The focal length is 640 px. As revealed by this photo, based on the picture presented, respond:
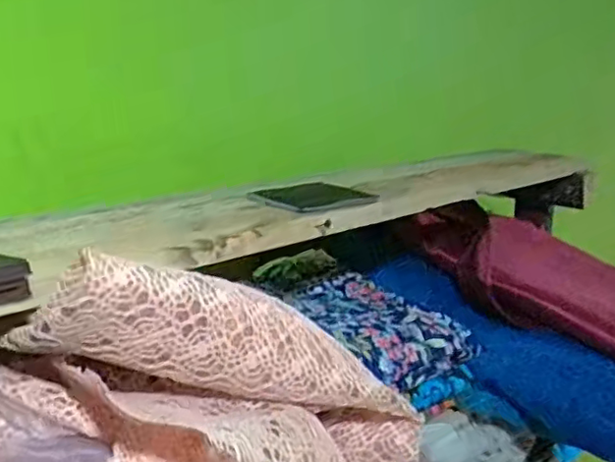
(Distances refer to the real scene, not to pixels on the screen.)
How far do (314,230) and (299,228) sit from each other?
0.016 meters

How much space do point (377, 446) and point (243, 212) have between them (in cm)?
20.5

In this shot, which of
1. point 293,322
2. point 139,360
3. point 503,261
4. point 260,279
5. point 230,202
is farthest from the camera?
point 503,261

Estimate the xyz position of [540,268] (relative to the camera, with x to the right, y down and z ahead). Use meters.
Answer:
(0.316, 0.051, 0.868)

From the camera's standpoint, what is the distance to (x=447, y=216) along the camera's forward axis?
0.800 m

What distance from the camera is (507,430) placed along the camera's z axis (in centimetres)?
74.7

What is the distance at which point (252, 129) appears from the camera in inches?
36.01

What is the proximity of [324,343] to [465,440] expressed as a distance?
37.2cm

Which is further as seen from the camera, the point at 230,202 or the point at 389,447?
the point at 230,202

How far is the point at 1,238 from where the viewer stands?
1.392 ft

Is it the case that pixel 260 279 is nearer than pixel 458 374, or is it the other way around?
pixel 458 374

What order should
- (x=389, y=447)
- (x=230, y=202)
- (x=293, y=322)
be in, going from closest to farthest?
1. (x=293, y=322)
2. (x=389, y=447)
3. (x=230, y=202)

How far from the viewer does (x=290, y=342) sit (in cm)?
40.6

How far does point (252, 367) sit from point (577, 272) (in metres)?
0.577

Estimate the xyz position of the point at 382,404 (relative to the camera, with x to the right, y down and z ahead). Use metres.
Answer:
(0.051, 0.118, 0.437)

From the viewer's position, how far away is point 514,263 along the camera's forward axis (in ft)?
2.968

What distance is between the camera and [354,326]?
0.593 meters

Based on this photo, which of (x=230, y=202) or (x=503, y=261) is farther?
(x=503, y=261)

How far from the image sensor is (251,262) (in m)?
0.825

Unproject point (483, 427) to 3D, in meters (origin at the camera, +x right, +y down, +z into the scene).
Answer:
(0.201, 0.223, 0.729)

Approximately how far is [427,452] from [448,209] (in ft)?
0.958

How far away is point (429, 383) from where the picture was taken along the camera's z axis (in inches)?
24.30

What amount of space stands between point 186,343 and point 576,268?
61.0 centimetres
